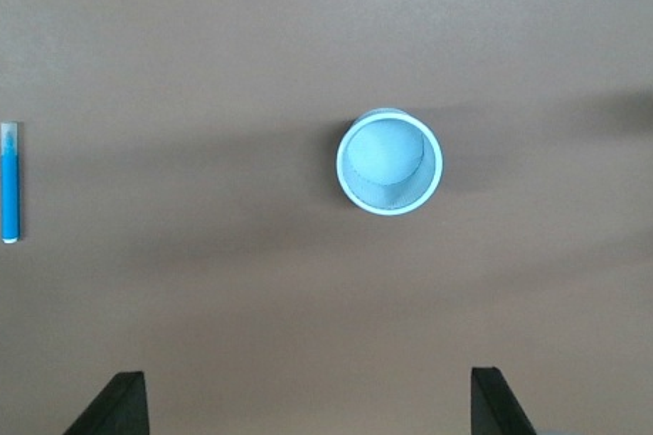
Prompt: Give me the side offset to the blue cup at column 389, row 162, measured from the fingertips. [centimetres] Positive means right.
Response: 5.9

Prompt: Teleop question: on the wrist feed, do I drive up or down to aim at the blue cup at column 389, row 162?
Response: up

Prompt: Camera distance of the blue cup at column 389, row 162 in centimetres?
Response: 56.5

